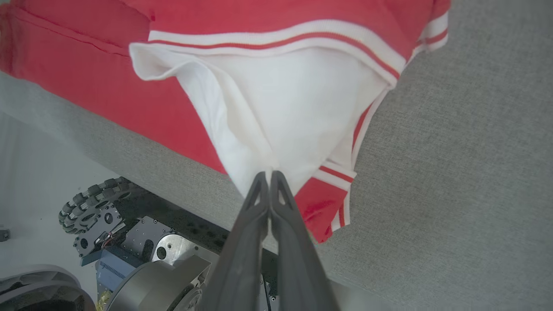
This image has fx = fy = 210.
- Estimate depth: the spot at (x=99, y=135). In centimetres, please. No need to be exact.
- Its depth is about 22 centimetres.
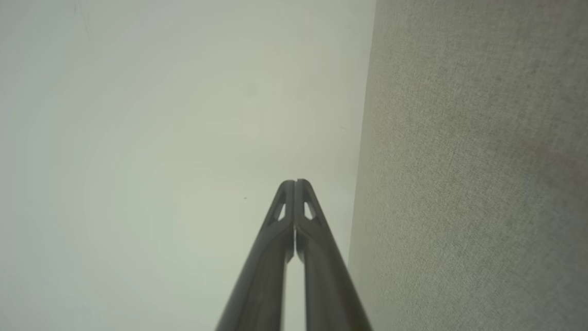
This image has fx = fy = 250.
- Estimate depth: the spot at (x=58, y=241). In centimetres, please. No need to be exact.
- Its depth is about 52 centimetres.
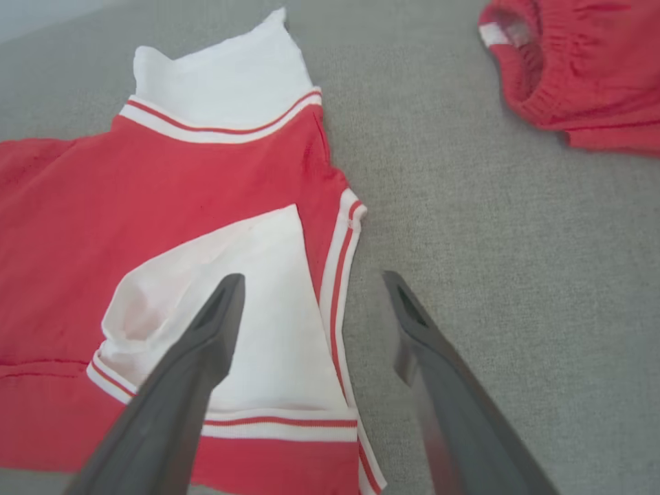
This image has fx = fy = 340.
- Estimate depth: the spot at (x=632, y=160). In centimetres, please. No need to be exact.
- Its depth is about 19 centimetres.
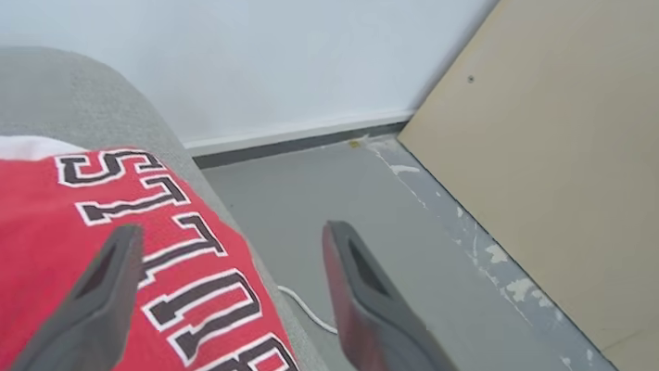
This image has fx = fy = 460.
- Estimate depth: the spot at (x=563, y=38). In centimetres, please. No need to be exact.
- Its depth is about 80 centimetres.
